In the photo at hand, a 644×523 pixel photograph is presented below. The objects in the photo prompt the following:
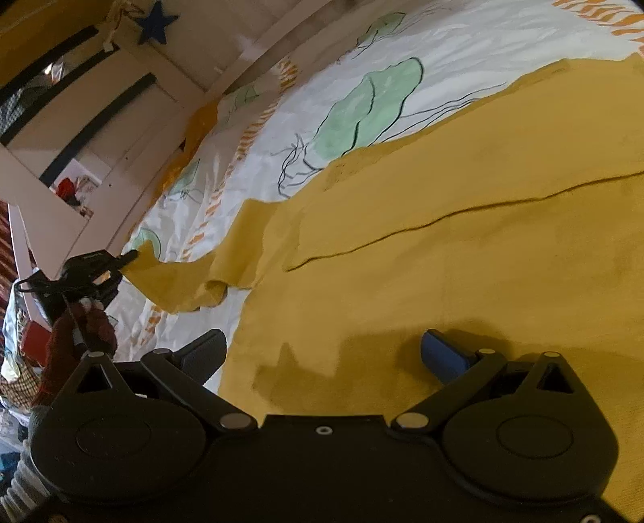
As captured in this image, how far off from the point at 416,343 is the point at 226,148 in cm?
83.5

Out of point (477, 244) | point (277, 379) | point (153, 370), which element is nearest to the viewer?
point (153, 370)

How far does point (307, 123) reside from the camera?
53.7 cm

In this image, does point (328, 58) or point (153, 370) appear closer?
point (153, 370)

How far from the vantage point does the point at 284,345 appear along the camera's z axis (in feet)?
0.71

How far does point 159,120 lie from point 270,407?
1298 mm

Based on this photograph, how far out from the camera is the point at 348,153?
335 millimetres

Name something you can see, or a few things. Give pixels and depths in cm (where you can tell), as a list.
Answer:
- white bedspread [355, 52]
- sleeve [178, 281]
- mustard-yellow knit garment [462, 249]: 15.6 cm

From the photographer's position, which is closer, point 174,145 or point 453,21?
point 453,21

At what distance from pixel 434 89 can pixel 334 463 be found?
0.36 metres

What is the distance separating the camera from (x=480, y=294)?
0.440 feet

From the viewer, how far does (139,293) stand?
1.981 feet

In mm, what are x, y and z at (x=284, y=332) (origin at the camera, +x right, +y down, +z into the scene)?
(-32, 52, 226)

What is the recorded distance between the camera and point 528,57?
199 mm

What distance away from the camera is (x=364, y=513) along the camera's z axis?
3.4cm

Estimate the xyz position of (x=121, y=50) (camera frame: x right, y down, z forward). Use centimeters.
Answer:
(-92.9, -98.0, 85.7)

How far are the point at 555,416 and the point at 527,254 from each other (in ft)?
0.33

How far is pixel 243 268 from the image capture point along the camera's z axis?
325mm
